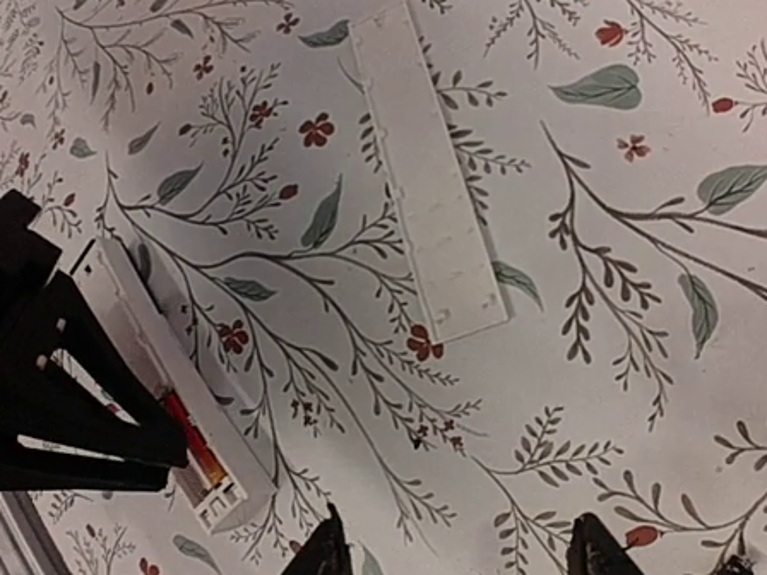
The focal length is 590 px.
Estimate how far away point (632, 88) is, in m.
0.20
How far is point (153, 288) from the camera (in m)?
0.26
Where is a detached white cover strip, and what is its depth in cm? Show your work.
Pixel: (449, 255)
Opposite edges: (390, 182), (456, 162)
Apparent span = √((456 − 390)² + (182 − 162)²) = 69 px
Physical span ≈ 2.7 cm
Depth = focal length × physical span ÷ apparent span = 590 × 2.7 ÷ 69 = 23.1 cm
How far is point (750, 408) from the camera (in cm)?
16.7
